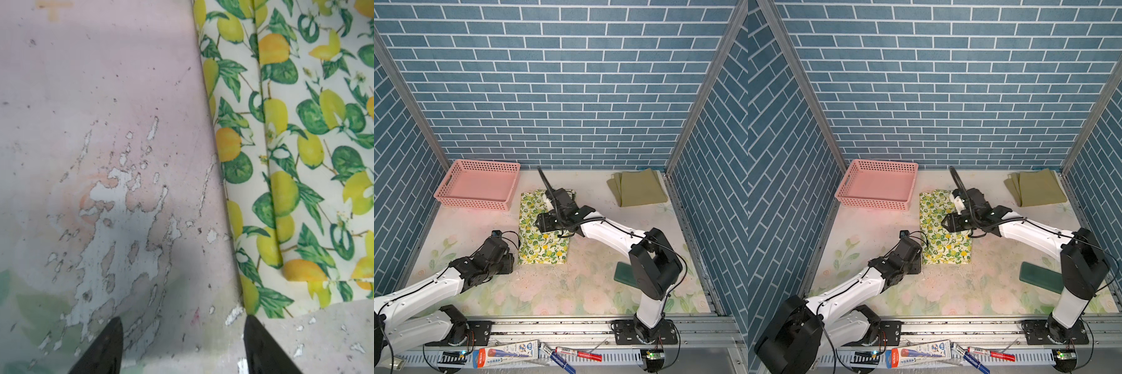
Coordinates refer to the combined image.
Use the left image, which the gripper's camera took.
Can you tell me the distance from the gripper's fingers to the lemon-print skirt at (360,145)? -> 155 millimeters
